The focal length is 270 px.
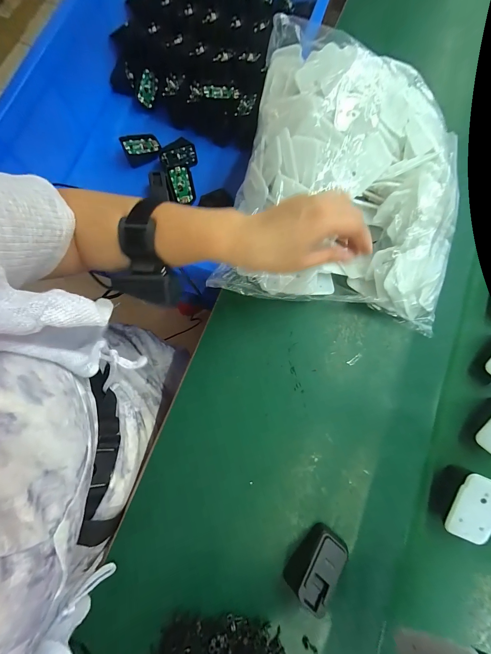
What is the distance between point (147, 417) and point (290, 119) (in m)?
0.41

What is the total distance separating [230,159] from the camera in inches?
20.95

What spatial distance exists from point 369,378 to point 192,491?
0.29 metres

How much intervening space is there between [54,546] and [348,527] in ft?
0.92

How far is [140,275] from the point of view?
27.0cm

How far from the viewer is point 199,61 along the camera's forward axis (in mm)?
482

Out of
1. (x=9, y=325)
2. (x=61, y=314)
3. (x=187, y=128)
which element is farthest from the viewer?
(x=187, y=128)

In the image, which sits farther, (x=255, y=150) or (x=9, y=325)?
(x=255, y=150)

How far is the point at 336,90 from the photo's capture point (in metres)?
0.31

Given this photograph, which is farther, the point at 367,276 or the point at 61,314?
the point at 367,276

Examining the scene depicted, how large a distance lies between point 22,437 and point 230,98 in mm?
569

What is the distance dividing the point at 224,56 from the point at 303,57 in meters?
0.23

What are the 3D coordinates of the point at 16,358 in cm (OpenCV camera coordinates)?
(-15.2, 2.1, 18.0)

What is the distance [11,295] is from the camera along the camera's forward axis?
176mm

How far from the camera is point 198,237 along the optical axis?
0.775 feet

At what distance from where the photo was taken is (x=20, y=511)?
0.516 ft

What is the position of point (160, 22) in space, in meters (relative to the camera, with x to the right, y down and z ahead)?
(-0.152, -0.542, 0.483)

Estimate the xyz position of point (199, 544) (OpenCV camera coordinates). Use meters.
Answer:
(-0.057, 0.270, 0.337)

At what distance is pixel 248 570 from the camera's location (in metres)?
0.31

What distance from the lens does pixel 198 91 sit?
50.0cm

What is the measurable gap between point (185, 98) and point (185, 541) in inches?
27.90

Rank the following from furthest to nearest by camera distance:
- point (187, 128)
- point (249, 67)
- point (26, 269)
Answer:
point (187, 128) > point (249, 67) > point (26, 269)

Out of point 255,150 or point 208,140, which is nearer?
point 255,150
